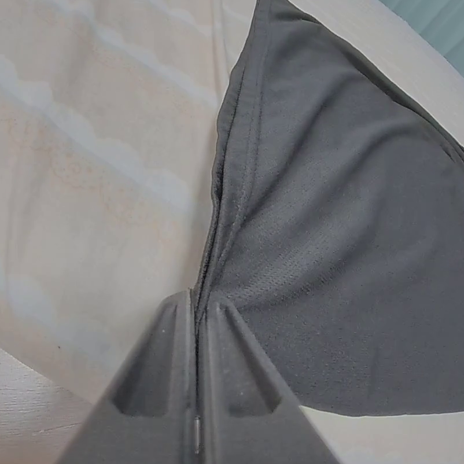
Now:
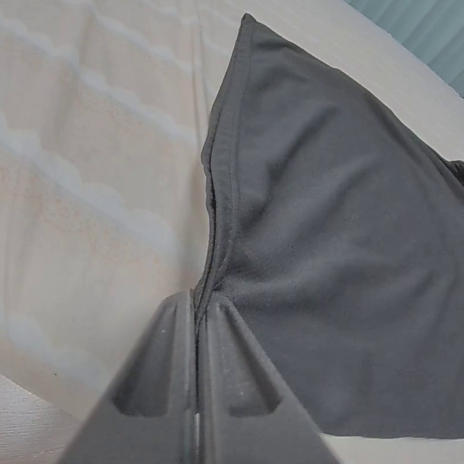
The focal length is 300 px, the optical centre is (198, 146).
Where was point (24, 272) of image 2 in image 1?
[28, 229]
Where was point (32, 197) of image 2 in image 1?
[41, 150]
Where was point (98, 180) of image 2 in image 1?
[113, 135]
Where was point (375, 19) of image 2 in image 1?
[390, 7]
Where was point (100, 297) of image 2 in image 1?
[112, 259]
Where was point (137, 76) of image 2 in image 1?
[155, 36]
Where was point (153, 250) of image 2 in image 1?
[171, 212]
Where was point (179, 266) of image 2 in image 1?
[199, 230]
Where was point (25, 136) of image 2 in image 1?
[36, 88]
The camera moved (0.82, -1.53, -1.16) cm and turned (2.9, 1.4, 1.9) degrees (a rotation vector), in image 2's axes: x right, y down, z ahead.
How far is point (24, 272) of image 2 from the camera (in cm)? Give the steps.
Match in image 1: (28, 229)
Lens distortion: too large to triangulate
Depth by eye ≈ 11.9 cm
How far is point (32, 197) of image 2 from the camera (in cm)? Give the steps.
Match in image 1: (41, 150)
Lens distortion: too large to triangulate
Depth by eye ≈ 13.9 cm
